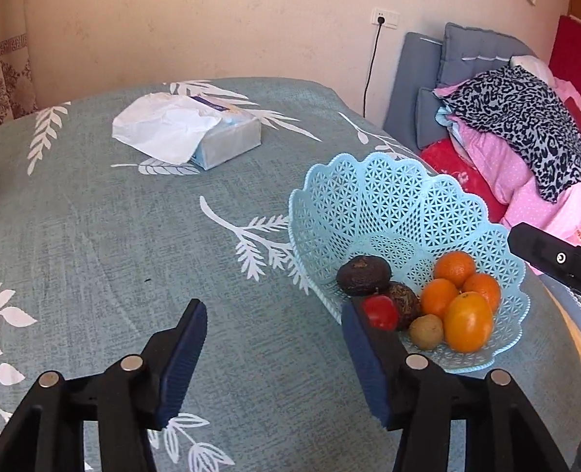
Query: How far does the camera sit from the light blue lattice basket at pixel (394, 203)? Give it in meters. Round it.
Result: About 0.29 meters from the camera.
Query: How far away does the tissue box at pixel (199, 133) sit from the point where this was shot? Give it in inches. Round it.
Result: About 11 inches from the camera.
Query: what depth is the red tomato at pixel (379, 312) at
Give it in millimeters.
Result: Roughly 184 millimeters.
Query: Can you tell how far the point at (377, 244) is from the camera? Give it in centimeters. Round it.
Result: Roughly 27 centimeters.
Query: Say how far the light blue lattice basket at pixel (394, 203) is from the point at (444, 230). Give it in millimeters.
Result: Somewhere around 61 millimeters.
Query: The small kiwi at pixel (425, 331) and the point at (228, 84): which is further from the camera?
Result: The point at (228, 84) is the farther one.
